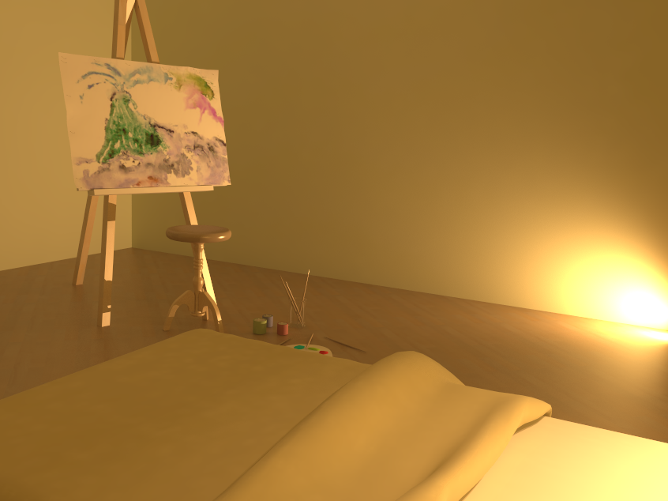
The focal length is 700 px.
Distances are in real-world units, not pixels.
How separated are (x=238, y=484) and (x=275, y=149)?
4338 millimetres

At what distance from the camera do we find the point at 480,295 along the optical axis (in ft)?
15.8

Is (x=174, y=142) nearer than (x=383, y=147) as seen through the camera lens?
Yes

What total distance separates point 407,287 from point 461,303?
1.55ft

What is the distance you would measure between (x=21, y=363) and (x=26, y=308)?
0.99 m

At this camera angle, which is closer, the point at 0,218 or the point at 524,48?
the point at 524,48

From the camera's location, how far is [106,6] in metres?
5.61

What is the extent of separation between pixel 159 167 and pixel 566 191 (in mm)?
2517

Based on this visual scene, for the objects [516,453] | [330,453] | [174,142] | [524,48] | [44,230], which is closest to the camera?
[330,453]

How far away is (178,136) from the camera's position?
4.12 meters

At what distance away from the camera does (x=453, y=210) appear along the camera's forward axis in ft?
15.8

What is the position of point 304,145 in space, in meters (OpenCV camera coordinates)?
(-0.22, -0.79, 5.28)

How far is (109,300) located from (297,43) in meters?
2.48

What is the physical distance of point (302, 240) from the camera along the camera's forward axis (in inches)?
212

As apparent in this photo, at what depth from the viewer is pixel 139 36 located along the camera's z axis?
584 cm

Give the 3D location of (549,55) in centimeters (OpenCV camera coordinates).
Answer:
(134, -121, 442)

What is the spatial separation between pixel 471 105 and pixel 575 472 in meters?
3.46

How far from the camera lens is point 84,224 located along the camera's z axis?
14.8 feet

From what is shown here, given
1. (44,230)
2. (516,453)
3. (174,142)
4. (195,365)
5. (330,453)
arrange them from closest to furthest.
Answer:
(330,453) → (516,453) → (195,365) → (174,142) → (44,230)

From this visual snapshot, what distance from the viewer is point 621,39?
4.23 metres

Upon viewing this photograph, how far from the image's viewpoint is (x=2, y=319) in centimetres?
379

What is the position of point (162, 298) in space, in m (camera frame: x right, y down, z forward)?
(-1.10, 0.31, 4.44)

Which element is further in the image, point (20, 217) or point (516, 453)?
point (20, 217)
